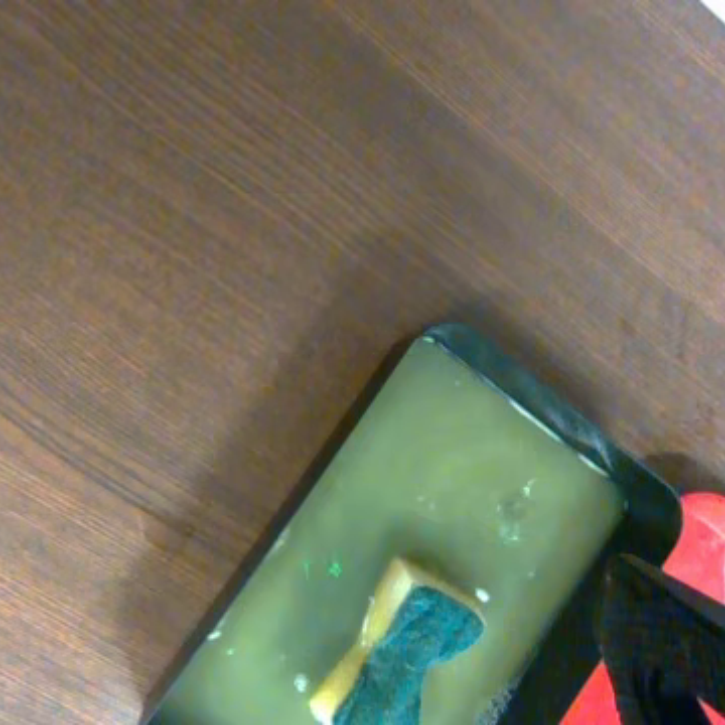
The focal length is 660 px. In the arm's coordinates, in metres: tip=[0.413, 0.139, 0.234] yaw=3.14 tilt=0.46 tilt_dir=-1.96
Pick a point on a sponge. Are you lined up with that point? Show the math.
Sponge: at (423, 623)
Where the gripper would land: (189, 416)
Error right in the image ~ 0.117 m
Error up in the image ~ -0.105 m
Image right, in the arm's axes = (cos(yaw), sin(yaw)) = (cos(3.14), sin(3.14)) = (-1.000, 0.002)
Image up, in the arm's axes = (-sin(yaw), cos(yaw)) = (-0.002, -1.000)
Move = error right * image right + error up * image up = 0.117 * (-1.000, 0.002) + (-0.105) * (-0.002, -1.000) = (-0.117, 0.105) m
New position = tip + move = (0.413, 0.139) + (-0.117, 0.105) = (0.296, 0.244) m
Distance to move = sqrt((-0.117)**2 + 0.105**2) = 0.157 m
Lined up (within 0.02 m)? 0.157 >= 0.02, so no
